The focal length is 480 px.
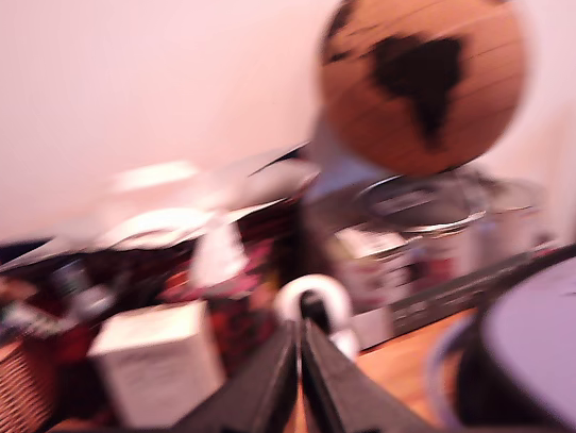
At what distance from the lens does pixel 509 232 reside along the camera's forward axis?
24.15 inches

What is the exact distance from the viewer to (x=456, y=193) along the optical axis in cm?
69.0

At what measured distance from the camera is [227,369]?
486 millimetres

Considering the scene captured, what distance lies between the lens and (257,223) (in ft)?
1.754

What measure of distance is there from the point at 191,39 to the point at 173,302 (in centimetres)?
33.5

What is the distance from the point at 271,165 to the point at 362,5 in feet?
0.637

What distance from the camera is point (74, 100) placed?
0.598 metres

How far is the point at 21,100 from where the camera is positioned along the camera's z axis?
0.582 m

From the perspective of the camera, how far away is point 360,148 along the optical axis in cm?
57.0

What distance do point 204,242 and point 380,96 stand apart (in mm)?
238

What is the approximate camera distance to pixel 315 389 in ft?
0.330

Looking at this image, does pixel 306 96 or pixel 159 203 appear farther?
pixel 306 96

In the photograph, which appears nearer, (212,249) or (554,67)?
(212,249)

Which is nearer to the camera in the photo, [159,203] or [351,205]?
[159,203]

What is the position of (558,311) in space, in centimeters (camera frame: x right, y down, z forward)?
(16.3, 5.7, 29.5)

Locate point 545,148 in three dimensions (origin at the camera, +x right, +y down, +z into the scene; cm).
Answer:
(44.9, -11.9, 85.7)

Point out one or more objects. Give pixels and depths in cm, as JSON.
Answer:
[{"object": "cooker", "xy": [540, 371], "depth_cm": 25.5}, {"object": "white box", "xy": [157, 362], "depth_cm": 40.1}, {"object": "brown globe", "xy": [423, 69], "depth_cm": 48.6}, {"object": "lid", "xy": [562, 342], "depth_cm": 27.2}]

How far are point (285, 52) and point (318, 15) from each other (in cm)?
6.3
